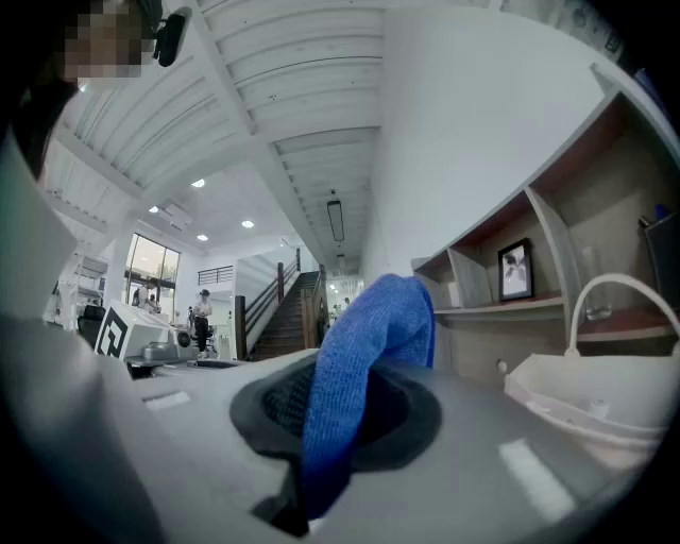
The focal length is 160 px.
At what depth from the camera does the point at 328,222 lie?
3151mm

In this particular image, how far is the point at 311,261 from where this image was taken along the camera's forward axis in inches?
227.61

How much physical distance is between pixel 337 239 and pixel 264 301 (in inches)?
84.45

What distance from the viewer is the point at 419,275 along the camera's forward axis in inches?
30.14

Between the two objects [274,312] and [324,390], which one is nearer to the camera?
[324,390]

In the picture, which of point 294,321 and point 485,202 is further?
point 294,321

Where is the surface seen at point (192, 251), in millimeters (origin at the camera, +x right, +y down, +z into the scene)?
(-4865, -694, 4097)

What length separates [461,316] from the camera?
0.572m

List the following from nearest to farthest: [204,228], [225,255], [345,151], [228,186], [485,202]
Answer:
[485,202]
[345,151]
[228,186]
[204,228]
[225,255]

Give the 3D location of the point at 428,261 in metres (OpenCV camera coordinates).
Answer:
(0.367, -0.045, 0.628)

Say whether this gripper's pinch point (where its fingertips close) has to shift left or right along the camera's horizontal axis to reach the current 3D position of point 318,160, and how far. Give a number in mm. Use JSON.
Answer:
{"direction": "left", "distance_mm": 292}

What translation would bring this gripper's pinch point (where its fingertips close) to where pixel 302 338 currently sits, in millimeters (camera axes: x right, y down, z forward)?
(-749, 1209, 2782)

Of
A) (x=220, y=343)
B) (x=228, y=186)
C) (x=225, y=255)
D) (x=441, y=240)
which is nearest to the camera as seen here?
(x=441, y=240)

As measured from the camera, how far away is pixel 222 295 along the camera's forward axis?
4.028 meters

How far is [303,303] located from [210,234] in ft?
10.583

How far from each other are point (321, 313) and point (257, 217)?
2.953 m

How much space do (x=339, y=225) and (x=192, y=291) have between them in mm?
4849

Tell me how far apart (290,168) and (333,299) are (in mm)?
4259

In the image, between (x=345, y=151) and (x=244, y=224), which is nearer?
(x=345, y=151)

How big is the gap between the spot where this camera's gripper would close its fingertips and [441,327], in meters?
0.805

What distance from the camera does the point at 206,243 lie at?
3.810 meters

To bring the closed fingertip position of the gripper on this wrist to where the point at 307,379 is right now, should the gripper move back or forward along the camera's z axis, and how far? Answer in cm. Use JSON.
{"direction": "back", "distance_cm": 3.1}

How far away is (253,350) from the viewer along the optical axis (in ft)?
8.943

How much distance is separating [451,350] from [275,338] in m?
3.088

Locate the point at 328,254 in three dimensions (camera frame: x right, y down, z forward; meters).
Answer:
(-0.387, -0.536, 4.720)

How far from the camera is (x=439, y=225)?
2.427 ft

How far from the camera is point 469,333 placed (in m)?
0.543
